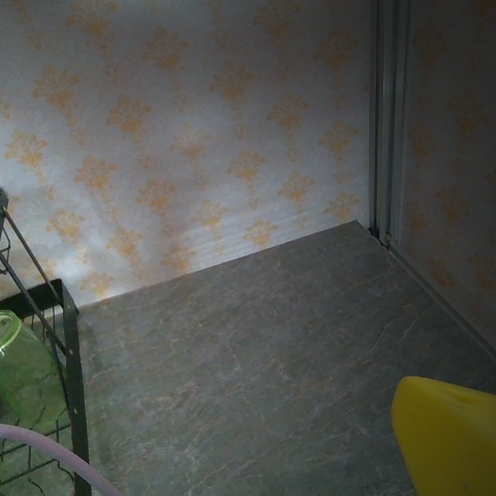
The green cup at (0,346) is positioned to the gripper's left.
